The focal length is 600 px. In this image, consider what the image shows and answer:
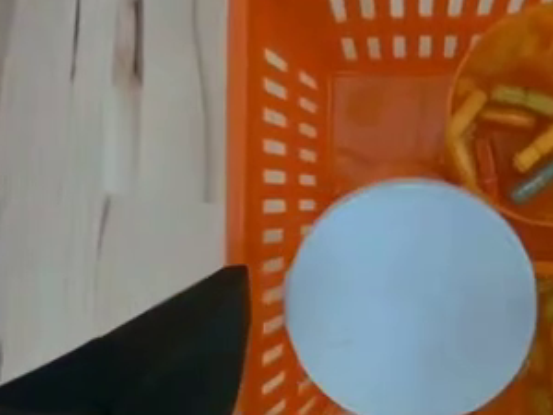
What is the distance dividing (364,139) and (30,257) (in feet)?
0.371

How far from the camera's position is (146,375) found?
0.231ft

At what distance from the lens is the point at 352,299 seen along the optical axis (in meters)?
0.105

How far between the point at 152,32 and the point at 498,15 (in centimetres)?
10.9

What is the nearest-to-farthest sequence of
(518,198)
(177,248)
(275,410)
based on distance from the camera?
(275,410) → (518,198) → (177,248)

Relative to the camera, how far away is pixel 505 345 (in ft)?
0.329

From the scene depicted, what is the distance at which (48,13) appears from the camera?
20.1 centimetres

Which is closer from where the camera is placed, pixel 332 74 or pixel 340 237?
pixel 340 237

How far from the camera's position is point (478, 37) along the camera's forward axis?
0.459ft

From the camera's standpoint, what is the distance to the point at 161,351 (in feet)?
0.247

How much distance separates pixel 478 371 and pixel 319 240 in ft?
0.119

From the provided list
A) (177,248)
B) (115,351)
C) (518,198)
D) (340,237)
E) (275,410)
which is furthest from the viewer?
(177,248)

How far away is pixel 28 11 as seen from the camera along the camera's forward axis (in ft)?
0.665

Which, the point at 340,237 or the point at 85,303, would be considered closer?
the point at 340,237

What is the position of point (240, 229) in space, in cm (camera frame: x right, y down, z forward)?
(-0.7, 0.4, 12.6)

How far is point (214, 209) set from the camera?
18.8 cm

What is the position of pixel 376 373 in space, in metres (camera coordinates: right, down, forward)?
(0.018, 0.030, 0.106)

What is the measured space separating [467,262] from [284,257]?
0.054 meters

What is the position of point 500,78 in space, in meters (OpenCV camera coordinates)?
(0.061, -0.035, 0.154)

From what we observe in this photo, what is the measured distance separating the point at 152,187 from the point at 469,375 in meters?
0.121

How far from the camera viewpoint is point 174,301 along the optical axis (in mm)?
92

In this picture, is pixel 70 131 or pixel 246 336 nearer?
pixel 246 336

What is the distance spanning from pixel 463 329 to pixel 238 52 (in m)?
0.071
